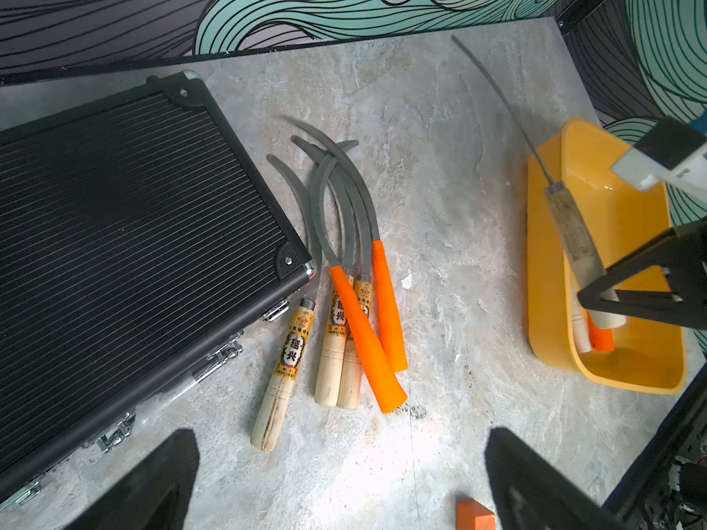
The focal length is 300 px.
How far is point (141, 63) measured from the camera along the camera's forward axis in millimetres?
315

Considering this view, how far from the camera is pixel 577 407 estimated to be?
45.3cm

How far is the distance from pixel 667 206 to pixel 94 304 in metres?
0.760

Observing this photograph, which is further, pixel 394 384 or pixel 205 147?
pixel 394 384

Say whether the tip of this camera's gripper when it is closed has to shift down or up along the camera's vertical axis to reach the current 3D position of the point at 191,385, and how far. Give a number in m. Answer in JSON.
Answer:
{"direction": "down", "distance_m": 0.049}

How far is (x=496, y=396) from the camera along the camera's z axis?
15.74 inches

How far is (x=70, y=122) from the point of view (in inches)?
8.52

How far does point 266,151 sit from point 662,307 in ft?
1.273

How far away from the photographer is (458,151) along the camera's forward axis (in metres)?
0.452

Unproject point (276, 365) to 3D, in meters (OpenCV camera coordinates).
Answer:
(-0.076, 0.092, 0.285)

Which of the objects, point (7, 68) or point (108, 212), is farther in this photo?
point (7, 68)

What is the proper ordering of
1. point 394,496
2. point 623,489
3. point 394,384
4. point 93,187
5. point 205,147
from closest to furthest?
point 93,187 → point 205,147 → point 394,384 → point 394,496 → point 623,489

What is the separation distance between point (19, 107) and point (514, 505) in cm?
43.5

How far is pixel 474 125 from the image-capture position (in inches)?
18.74

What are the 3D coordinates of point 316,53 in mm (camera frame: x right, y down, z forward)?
(-49, -257, 389)

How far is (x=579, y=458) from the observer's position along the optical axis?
1.436 feet

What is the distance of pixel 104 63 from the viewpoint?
0.977ft

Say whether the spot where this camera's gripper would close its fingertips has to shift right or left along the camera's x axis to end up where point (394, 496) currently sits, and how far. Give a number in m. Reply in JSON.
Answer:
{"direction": "right", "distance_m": 0.048}

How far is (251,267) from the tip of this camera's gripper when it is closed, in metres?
0.182

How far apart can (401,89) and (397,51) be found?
0.057 metres

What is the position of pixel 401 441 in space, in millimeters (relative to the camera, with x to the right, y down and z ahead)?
(54, 189, 339)

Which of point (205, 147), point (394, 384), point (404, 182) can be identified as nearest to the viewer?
point (205, 147)

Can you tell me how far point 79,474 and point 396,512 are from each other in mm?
299

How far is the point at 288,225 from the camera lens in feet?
0.882

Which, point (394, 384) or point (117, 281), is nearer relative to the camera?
point (117, 281)

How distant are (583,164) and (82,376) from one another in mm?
702

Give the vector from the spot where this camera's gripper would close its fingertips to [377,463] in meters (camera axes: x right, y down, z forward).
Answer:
(0.029, 0.151, 0.229)
